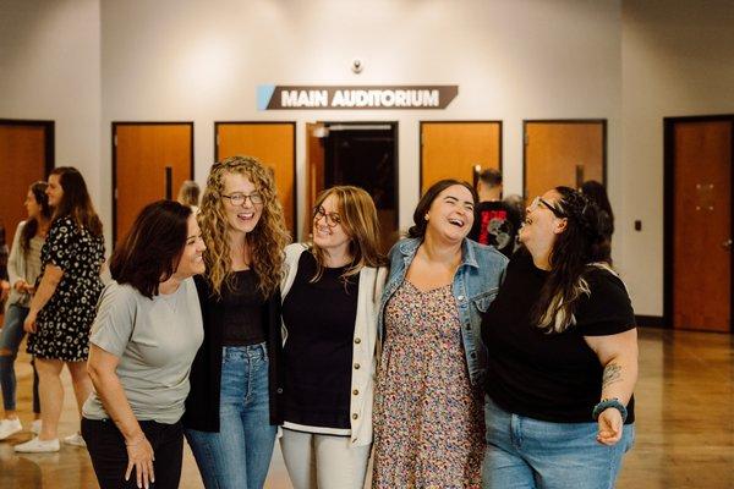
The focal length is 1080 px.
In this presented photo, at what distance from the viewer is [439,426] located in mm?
3656

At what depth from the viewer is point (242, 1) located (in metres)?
13.0

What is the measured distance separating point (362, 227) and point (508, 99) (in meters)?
9.50

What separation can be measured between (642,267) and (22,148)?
24.6 ft

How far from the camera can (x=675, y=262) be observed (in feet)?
42.9

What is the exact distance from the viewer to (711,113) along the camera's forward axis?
12.7 meters

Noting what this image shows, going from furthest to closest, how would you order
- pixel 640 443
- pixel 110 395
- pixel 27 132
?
pixel 27 132 > pixel 640 443 > pixel 110 395

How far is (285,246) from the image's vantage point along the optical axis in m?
3.95

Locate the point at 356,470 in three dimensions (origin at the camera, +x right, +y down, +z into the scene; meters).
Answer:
(-0.04, 0.78, 3.76)

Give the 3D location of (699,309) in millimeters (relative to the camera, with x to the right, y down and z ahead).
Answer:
(3967, 782, 12922)

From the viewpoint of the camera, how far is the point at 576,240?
11.1 feet

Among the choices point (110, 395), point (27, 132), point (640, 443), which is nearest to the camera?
point (110, 395)

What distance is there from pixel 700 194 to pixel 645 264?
1.06 metres

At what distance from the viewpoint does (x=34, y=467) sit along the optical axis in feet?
21.0

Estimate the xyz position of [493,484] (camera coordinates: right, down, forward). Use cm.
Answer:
(40, 76, 342)

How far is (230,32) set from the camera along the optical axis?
514 inches

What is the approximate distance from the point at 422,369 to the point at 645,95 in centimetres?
1014

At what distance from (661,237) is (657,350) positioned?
219cm

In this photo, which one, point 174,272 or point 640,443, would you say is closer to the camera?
point 174,272

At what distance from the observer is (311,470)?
12.6 ft

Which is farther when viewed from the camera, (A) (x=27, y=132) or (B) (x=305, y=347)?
(A) (x=27, y=132)

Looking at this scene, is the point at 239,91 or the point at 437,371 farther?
the point at 239,91

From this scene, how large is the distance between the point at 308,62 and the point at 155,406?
9.94m
